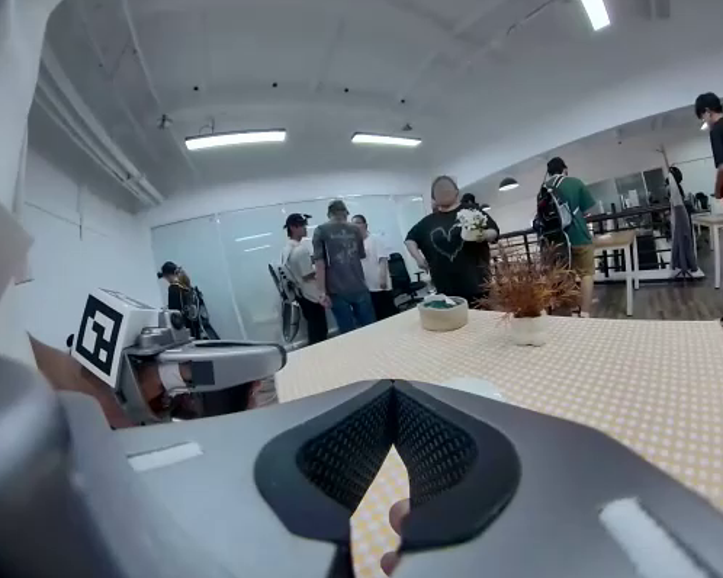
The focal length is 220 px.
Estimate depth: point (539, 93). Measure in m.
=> 1.794 m
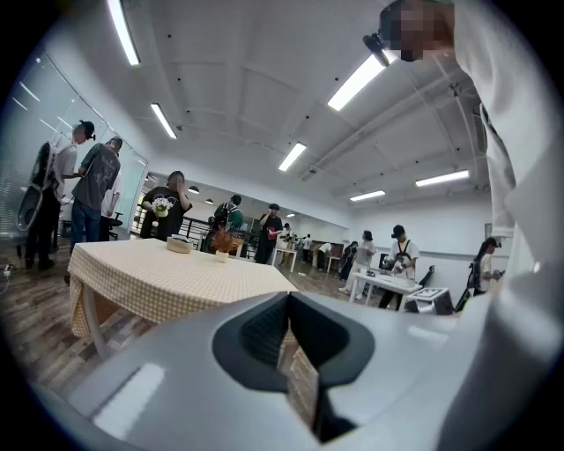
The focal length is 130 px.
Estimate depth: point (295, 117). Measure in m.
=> 2.440 m
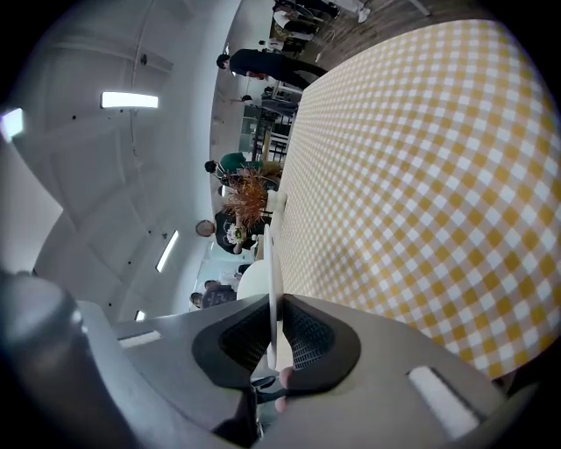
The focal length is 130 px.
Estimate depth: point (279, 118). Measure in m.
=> 3.790 m
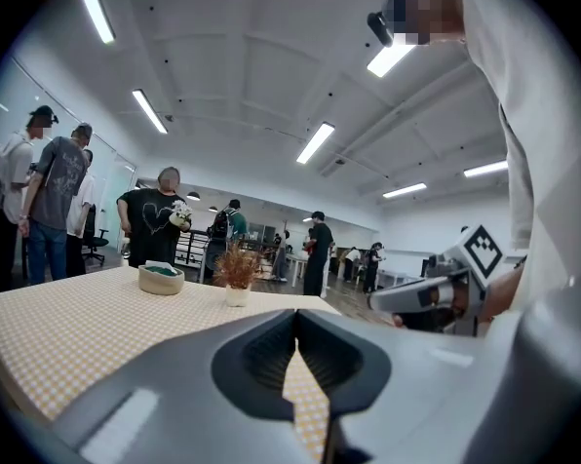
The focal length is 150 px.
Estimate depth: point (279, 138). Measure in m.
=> 3.276 m
